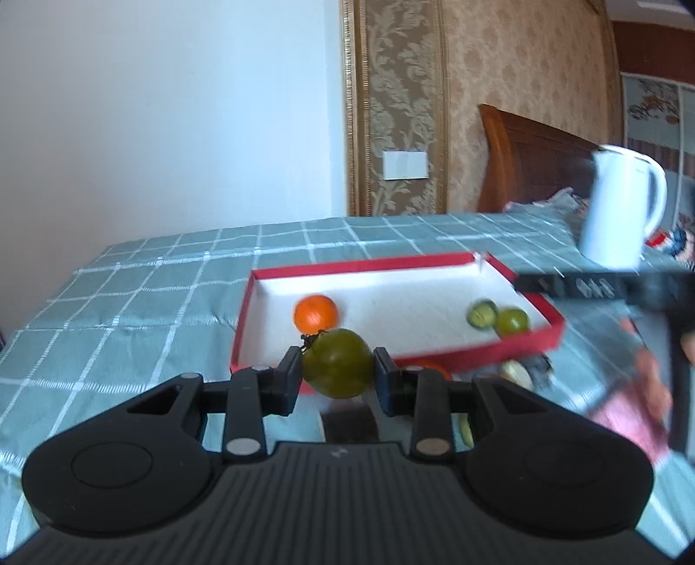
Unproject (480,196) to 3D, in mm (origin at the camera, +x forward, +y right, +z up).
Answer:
(1229, 590, 328)

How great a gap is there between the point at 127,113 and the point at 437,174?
98.8cm

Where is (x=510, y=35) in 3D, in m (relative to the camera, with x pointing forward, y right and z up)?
(1.046, 0.807, 1.127)

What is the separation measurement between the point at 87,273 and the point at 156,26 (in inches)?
26.82

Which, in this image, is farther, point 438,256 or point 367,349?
point 438,256

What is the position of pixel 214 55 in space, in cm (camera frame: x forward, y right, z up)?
(68.8, -33.8, 59.8)

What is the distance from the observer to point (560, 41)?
1.219 m

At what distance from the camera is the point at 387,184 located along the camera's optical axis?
0.967 meters

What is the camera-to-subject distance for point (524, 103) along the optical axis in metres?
1.217

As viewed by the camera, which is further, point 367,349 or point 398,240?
point 398,240

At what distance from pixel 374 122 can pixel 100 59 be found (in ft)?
2.720

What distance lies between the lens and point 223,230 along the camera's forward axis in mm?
671

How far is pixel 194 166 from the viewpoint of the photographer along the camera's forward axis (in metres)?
0.786

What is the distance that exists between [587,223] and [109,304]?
847mm

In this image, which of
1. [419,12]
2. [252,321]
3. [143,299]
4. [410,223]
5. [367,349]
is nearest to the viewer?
[367,349]

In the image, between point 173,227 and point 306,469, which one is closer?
point 306,469

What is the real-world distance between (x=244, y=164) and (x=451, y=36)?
916 mm

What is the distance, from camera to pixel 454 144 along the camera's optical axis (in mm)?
1100

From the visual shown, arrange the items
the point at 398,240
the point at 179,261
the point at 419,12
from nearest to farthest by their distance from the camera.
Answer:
the point at 179,261, the point at 398,240, the point at 419,12

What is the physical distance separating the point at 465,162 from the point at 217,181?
91.3 centimetres

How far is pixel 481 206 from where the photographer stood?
1.231 metres

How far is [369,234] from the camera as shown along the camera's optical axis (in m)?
0.614

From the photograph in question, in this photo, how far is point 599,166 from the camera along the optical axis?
0.440m
